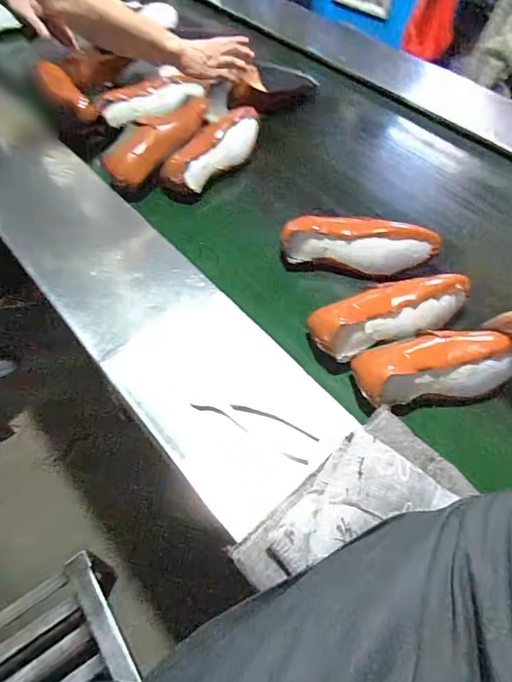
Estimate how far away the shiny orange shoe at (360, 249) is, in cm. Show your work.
Opposite edges: (281, 231), (439, 250)
Physical size parallel to the image plane: about 28.1 cm
Size in the image = sqrt((439 - 281)^2 + (250 - 231)^2) = 159 px
Focal length: about 450 px
Depth = focal length * physical size / size in the image = 450 * 28.1 / 159 = 79.5 cm
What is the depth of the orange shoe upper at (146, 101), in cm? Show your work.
Opposite edges: (100, 113), (202, 83)
Physical size parallel to the image plane: about 24.5 cm
Size in the image = sqrt((202 - 100)^2 + (113 - 83)^2) = 106 px
Depth = focal length * physical size / size in the image = 450 * 24.5 / 106 = 104.0 cm
